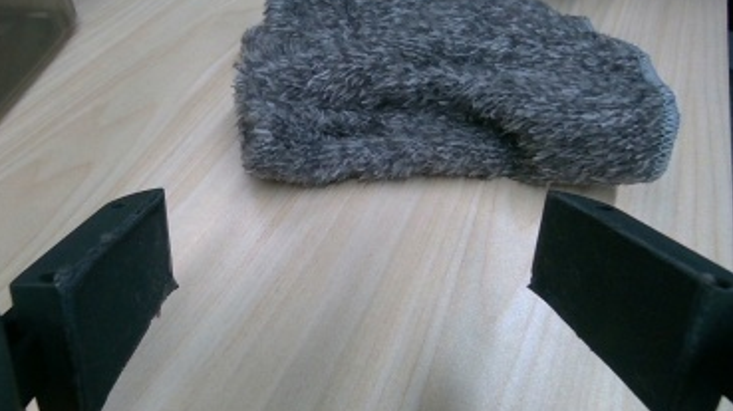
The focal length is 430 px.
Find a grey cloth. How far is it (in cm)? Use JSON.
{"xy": [412, 78], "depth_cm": 16.8}
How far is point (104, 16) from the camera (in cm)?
25.3
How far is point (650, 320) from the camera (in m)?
0.064
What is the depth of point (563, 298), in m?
0.082
